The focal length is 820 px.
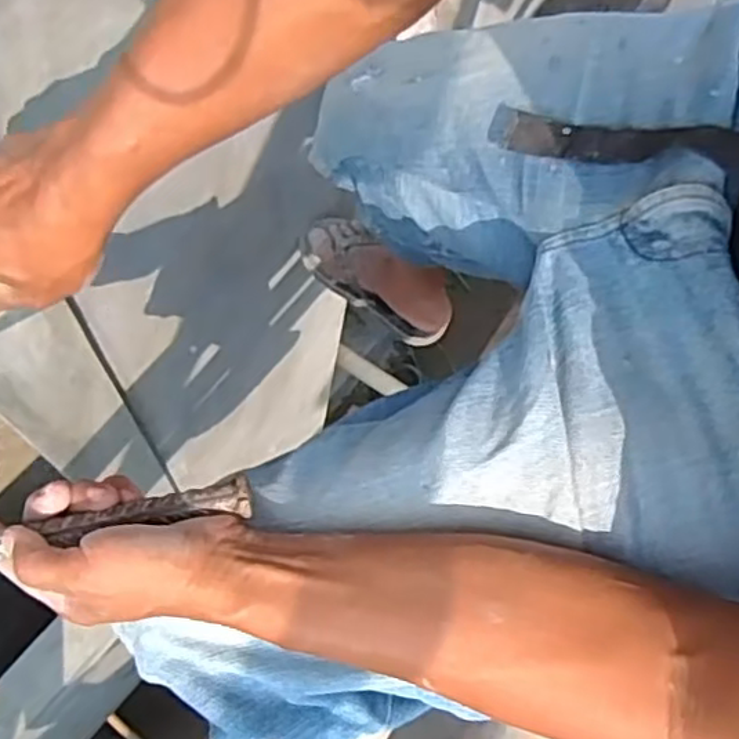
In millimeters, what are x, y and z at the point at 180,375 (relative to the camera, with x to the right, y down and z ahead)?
(-271, 9, 1147)

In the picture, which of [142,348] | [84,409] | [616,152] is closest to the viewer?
[616,152]

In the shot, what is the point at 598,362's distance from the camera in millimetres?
465

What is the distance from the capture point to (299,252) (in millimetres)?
1207

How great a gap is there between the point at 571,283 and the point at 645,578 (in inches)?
7.10

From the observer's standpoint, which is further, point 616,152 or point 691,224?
point 616,152

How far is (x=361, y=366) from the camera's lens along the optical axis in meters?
2.509

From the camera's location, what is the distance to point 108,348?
3.018ft

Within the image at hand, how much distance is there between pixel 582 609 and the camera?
37.0cm

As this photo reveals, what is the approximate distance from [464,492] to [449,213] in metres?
0.262

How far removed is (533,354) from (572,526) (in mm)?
99

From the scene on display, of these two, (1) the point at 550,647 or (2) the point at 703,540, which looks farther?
(2) the point at 703,540

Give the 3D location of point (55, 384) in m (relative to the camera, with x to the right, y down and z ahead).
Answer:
(-0.324, 0.015, 0.815)

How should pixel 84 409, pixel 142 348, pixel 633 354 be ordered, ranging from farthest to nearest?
pixel 142 348 > pixel 84 409 > pixel 633 354

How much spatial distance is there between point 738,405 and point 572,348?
0.086m

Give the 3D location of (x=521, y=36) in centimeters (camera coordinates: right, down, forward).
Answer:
(10.0, -22.3, 60.8)

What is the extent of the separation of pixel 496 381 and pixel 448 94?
0.253 metres

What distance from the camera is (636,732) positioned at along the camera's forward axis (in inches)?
13.99

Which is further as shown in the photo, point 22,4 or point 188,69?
point 22,4

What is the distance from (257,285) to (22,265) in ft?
2.599

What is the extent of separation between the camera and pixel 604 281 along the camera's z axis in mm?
499

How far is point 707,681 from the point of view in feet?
1.120

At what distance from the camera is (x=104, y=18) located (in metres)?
0.579
